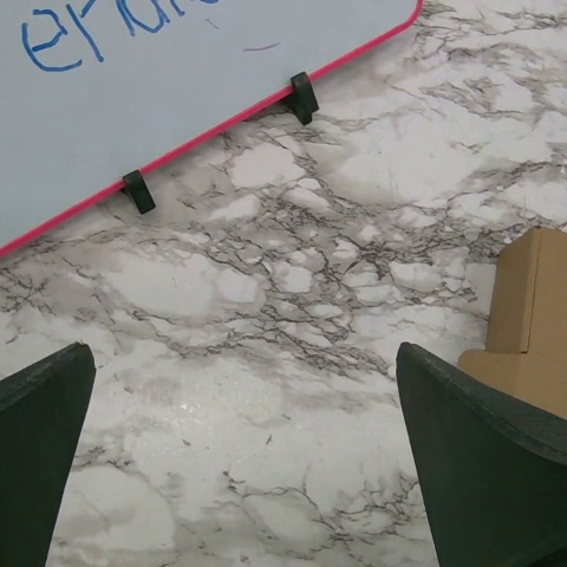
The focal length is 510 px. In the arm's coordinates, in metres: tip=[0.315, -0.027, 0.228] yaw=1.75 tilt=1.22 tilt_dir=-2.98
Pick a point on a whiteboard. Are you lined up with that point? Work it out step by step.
Whiteboard: at (0, 103)
Going straight down, the gripper lands at: (241, 424)
Error right in the image ≈ -0.152 m
Error up in the image ≈ 0.186 m
Image right, in the arm's axes = (cos(yaw), sin(yaw)) = (cos(1.75), sin(1.75)) = (-0.178, 0.984)
Image up, in the arm's axes = (-sin(yaw), cos(yaw)) = (-0.984, -0.178)
Move = error right · image right + error up · image up = -0.152 · (-0.178, 0.984) + 0.186 · (-0.984, -0.178) = (-0.156, -0.183) m
Goal = tip + move = (0.315, -0.027) + (-0.156, -0.183) = (0.159, -0.210) m
Length of the move = √((-0.156)² + (-0.183)²) = 0.240 m
Lined up (within 0.02 m)? 0.240 ≥ 0.02, so no
